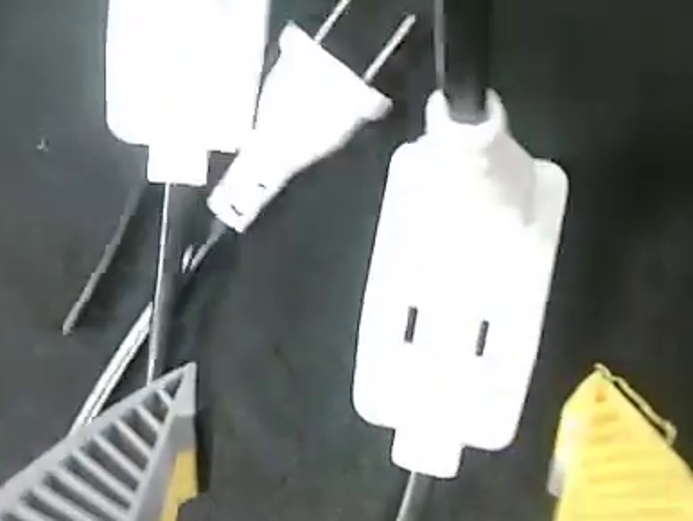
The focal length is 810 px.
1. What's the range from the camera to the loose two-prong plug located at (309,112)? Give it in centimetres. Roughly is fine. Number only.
16
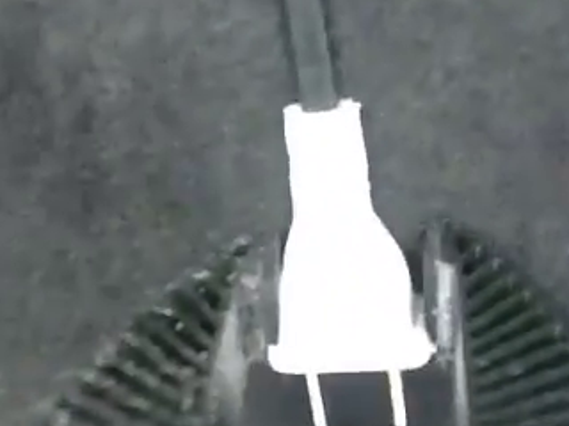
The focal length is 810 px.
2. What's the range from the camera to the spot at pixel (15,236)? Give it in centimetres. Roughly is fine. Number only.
12
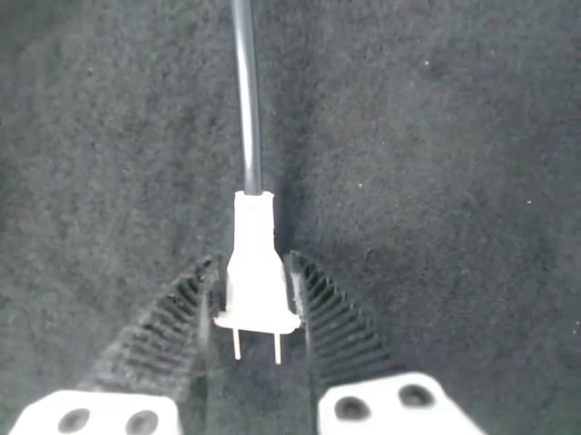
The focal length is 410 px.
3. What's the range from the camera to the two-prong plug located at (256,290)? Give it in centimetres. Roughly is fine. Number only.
11
